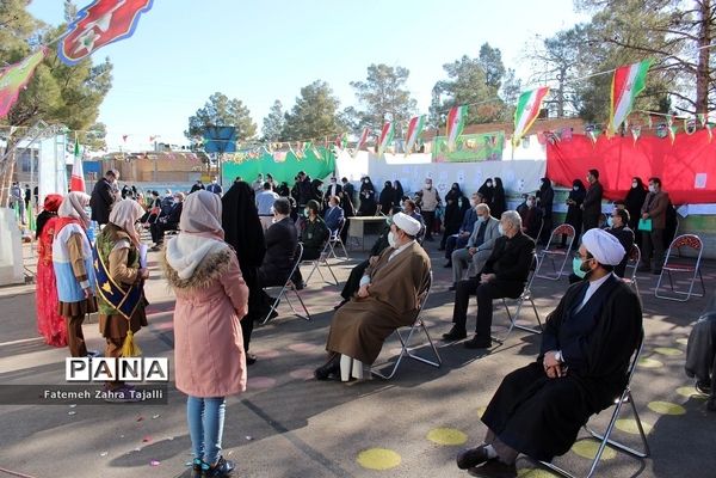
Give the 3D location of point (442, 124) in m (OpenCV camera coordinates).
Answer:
(6.90, -9.35, 44.44)

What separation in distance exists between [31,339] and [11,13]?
18312mm

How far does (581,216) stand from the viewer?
39.0 ft

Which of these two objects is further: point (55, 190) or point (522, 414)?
point (55, 190)

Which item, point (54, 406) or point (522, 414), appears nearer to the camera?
point (522, 414)

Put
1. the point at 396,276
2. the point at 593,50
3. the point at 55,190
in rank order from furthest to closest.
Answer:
the point at 593,50, the point at 55,190, the point at 396,276

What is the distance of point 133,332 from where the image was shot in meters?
4.03

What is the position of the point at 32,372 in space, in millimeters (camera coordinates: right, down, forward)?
(-2775, 1135, 4621)

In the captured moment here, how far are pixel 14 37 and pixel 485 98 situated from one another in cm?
3529

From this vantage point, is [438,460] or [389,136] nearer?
[438,460]

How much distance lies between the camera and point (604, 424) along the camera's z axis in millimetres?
3619

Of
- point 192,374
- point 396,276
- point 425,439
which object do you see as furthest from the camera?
point 396,276

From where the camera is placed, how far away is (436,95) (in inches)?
2125

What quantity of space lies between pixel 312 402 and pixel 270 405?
31cm

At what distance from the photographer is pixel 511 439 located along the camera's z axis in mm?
2799

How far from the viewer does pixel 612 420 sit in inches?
117

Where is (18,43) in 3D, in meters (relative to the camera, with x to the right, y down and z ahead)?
(-12.07, -6.94, 19.25)

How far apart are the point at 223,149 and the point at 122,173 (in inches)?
974

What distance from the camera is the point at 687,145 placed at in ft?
34.6

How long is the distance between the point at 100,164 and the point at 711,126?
35376 mm

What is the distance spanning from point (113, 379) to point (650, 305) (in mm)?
6409

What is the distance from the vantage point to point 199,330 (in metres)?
2.80

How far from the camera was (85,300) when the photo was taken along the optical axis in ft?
14.5
